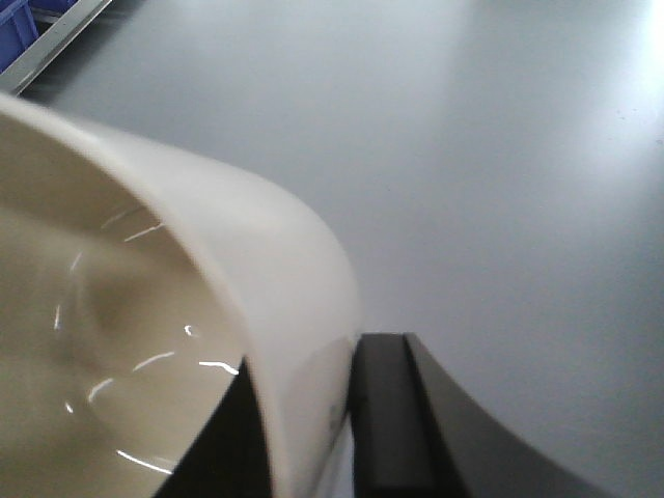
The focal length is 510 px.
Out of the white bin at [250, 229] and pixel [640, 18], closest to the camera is the white bin at [250, 229].
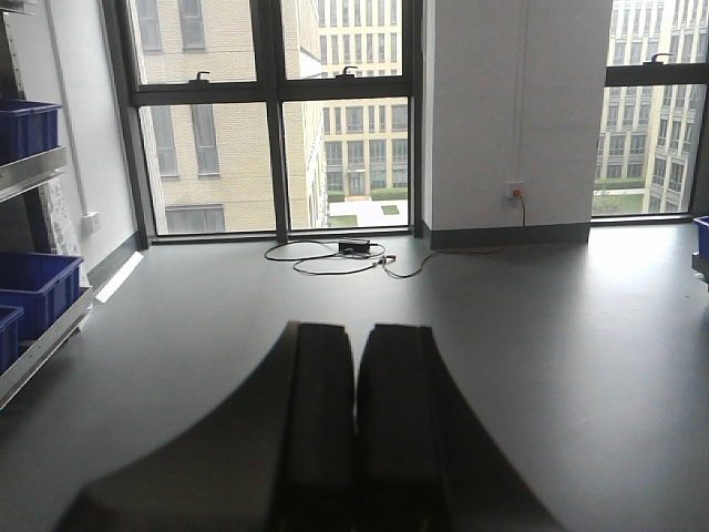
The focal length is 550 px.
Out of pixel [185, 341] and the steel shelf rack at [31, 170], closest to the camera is the steel shelf rack at [31, 170].
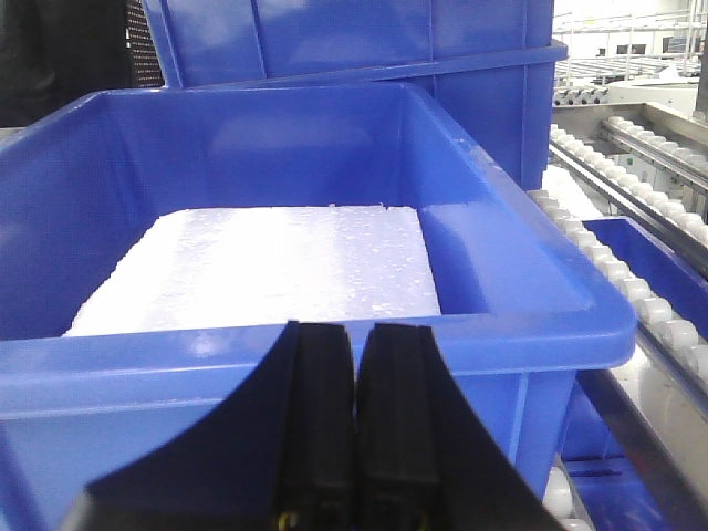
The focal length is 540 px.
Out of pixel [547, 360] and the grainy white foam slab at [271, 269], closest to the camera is pixel [547, 360].
